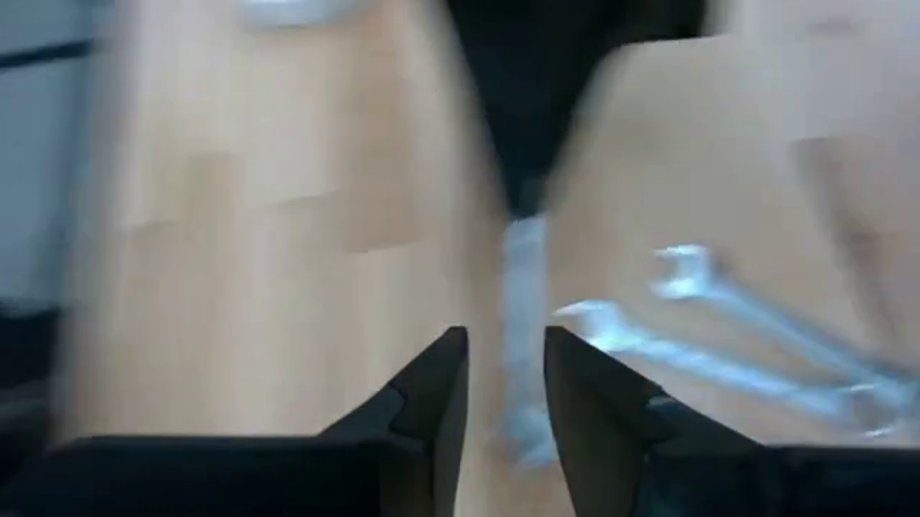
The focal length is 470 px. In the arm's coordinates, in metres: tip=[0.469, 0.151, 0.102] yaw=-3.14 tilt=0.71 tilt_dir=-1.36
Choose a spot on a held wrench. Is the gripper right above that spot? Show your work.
Held wrench: at (522, 310)
Where the gripper would land: (526, 377)
Offset right in the picture ≈ -0.001 m
Offset up in the picture ≈ 0.030 m
Picture right, in the arm's axes = (cos(yaw), sin(yaw)) = (cos(-3.14), sin(-3.14)) = (-1.000, -0.002)
Picture up, in the arm's axes = (-sin(yaw), cos(yaw)) = (0.002, -1.000)
Move = offset right × picture right + offset up × picture up = -0.001 × (-1.000, -0.002) + 0.030 × (0.002, -1.000) = (0.001, -0.030) m
Goal = tip + move = (0.469, 0.151) + (0.001, -0.030) = (0.470, 0.121) m
Distance to move = √(0.001² + (-0.030)²) = 0.030 m
Lined up (within 0.02 m)? 0.030 ≥ 0.02, so no
